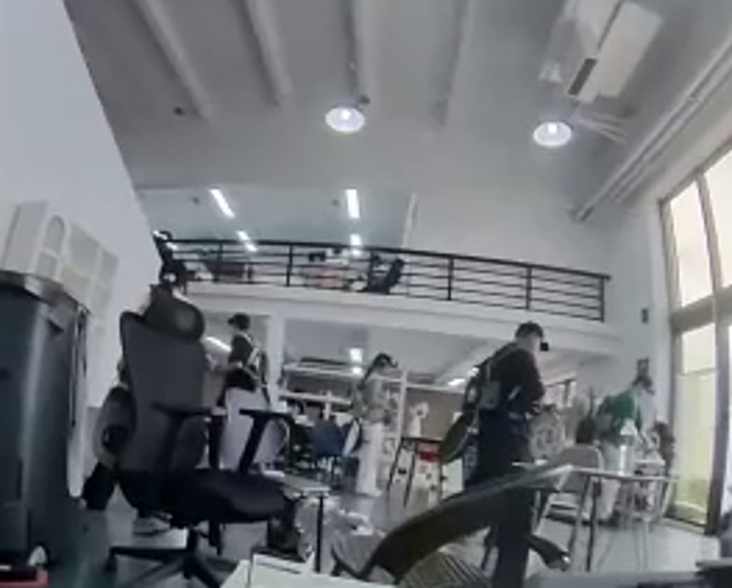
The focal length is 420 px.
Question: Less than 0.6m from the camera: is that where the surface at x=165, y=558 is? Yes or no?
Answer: No

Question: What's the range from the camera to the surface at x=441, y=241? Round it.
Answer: Depth: 7.1m.

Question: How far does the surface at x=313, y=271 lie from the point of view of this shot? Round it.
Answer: The surface at x=313, y=271 sits about 7.0m away.

